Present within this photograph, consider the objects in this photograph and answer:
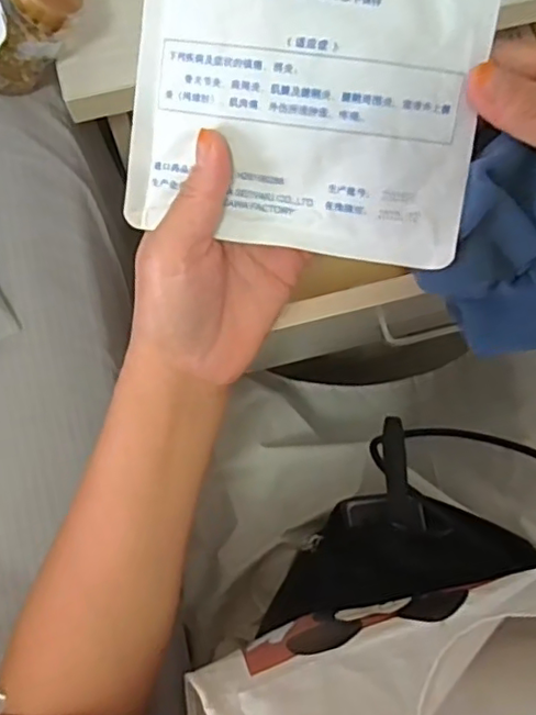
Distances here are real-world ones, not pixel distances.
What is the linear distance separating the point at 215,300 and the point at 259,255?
0.04 metres

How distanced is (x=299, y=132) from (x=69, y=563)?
227 mm

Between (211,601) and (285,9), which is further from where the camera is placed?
(211,601)

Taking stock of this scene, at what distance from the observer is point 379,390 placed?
0.68 meters

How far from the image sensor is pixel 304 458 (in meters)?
0.55

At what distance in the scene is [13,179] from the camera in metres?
0.40

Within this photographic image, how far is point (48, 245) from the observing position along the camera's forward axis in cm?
40.4

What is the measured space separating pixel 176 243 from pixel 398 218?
96 millimetres

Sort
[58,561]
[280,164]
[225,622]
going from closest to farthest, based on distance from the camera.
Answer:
1. [280,164]
2. [58,561]
3. [225,622]

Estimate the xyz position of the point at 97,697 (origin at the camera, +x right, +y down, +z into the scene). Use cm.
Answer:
(-8.1, 15.9, 30.2)

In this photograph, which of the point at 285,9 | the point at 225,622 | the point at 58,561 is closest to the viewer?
the point at 285,9

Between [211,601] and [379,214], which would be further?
[211,601]

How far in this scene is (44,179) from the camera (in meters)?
0.41

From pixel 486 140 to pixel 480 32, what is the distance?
43 mm

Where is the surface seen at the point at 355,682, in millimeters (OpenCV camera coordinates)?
(35, 133, 270)

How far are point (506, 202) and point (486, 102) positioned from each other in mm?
44

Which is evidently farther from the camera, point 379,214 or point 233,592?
point 233,592

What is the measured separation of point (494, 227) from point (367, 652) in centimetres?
19.3

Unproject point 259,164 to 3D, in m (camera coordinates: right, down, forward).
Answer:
(-0.004, -0.085, 0.276)

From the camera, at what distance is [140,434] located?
29.9 cm

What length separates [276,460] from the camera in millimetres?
545

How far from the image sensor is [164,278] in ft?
0.89

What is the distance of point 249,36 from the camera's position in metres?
0.25
